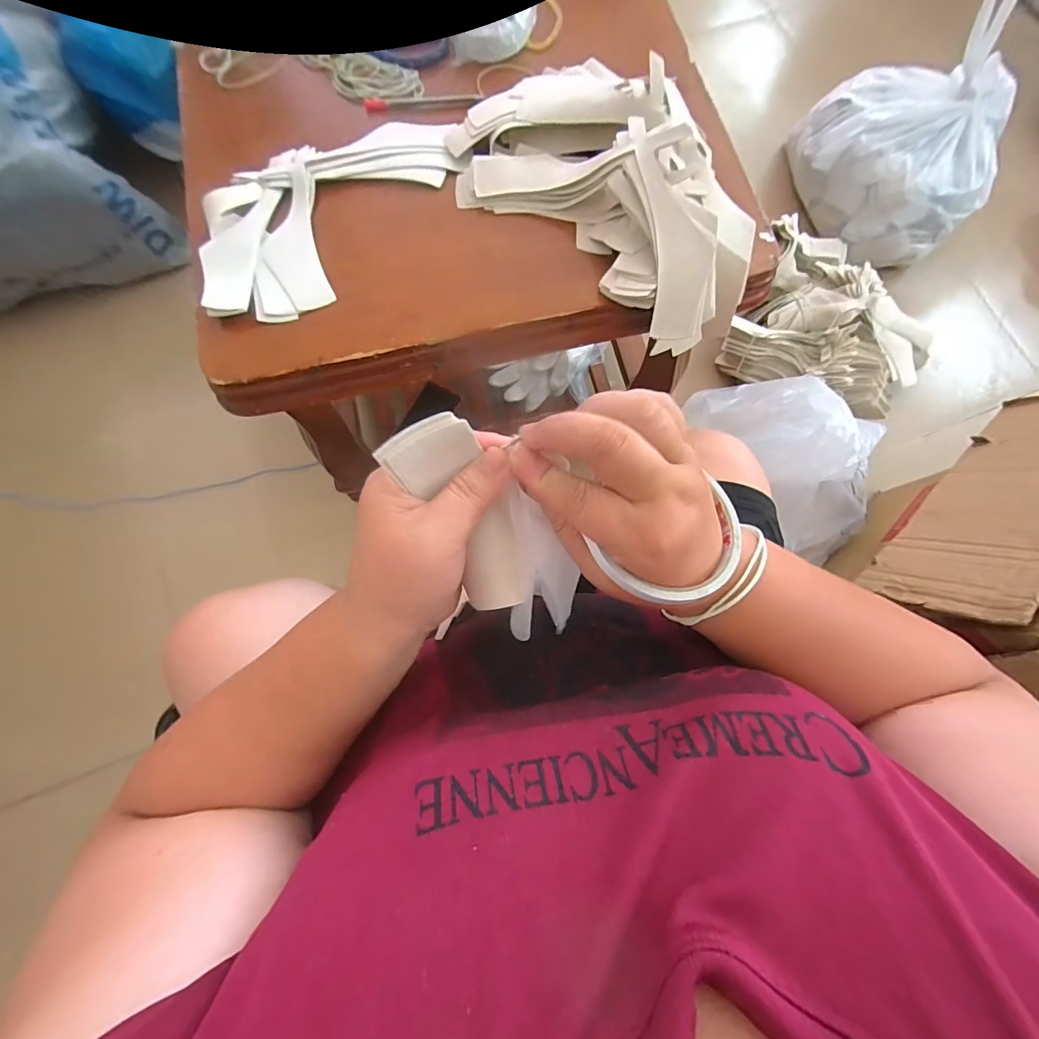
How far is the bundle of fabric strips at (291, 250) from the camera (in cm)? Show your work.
Endpoints: (211, 237), (461, 167)
Real span: about 28.2 cm
Apparent span = sqrt((461 - 211)^2 + (237 - 167)^2) = 260 px
Focal length: about 440 px
Depth = focal length * real span / apparent span = 440 * 28.2 / 260 = 47.7 cm
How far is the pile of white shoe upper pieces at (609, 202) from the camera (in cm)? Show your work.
Endpoints: (528, 76), (685, 352)
Real span: about 32.5 cm
Apparent span = sqrt((685 - 528)^2 + (352 - 76)^2) = 318 px
Depth = focal length * real span / apparent span = 440 * 32.5 / 318 = 45.0 cm
